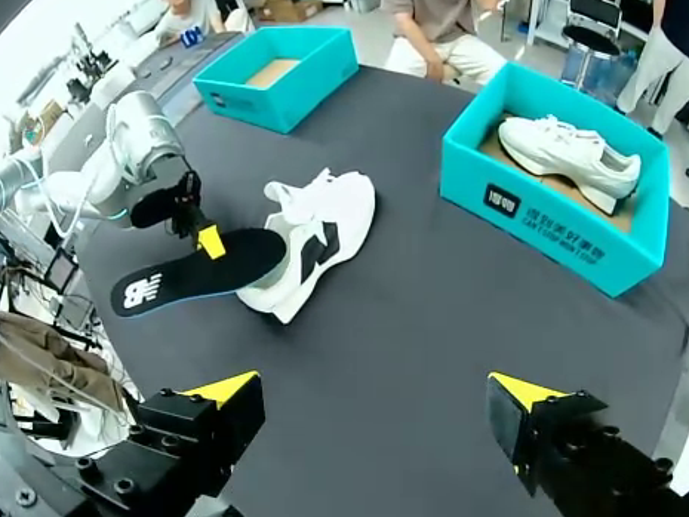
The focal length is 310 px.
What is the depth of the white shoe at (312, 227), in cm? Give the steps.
Physical size ~ 25.8 cm
Opposite edges: (287, 322), (328, 169)
Apparent size = sqrt((328 - 287)**2 + (322 - 169)**2) = 158 px
Distance = focal length * physical size / apparent size = 310 * 25.8 / 158 = 50.6 cm
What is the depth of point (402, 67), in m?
1.184
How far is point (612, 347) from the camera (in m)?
0.387
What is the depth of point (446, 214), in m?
0.523
